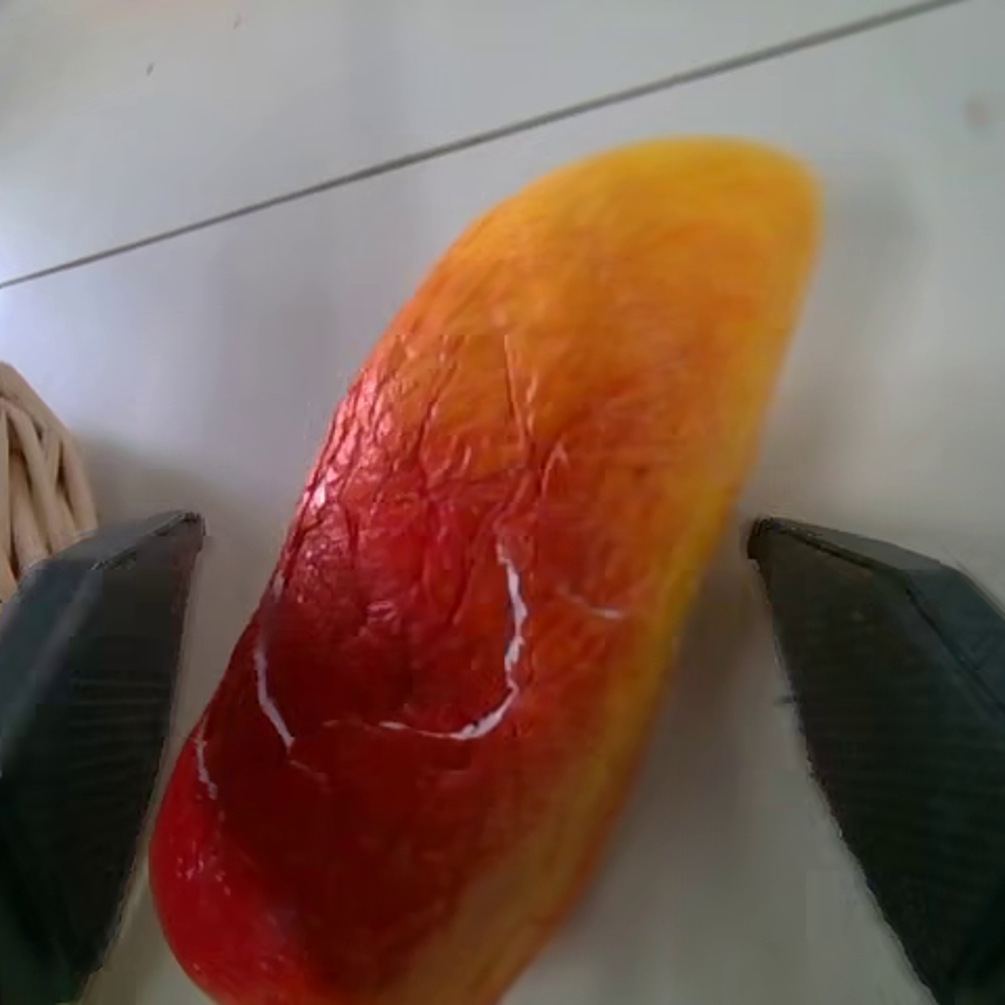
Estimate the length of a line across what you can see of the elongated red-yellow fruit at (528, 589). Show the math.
True size ~ 4.1 cm
Opposite edges: (300, 501), (677, 646)
Size in the image = sqrt((677 - 300)**2 + (646 - 501)**2) = 404 px
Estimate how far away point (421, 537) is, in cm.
7.9
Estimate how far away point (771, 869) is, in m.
0.084
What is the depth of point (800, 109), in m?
0.118
